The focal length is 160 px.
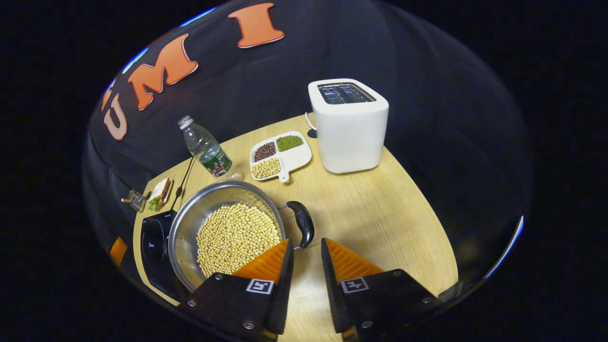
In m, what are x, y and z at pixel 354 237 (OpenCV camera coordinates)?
(0.073, 0.078, 0.192)

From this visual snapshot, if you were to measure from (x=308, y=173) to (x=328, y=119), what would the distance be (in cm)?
12.5

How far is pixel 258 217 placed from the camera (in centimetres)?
23.5

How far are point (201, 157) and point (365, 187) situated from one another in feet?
0.927

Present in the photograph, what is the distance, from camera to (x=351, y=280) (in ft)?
0.214

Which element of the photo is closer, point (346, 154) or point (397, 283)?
point (397, 283)

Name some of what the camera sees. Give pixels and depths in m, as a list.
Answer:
- table (380, 223): 0.192 m
- bottle (205, 148): 0.226 m
- pot (228, 232): 0.235 m

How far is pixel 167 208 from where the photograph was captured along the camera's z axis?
13.60 inches

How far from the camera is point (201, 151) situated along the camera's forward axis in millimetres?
225

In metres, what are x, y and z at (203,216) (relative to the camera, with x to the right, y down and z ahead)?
(-0.190, 0.069, 0.258)

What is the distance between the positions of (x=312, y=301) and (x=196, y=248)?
231 millimetres

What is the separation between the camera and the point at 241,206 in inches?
10.18

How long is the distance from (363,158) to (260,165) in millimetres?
192

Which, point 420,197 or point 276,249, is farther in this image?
point 420,197

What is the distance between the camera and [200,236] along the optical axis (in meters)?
0.240

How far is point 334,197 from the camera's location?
0.778 feet

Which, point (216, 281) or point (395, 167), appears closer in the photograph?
point (216, 281)

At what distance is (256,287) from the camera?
62 mm
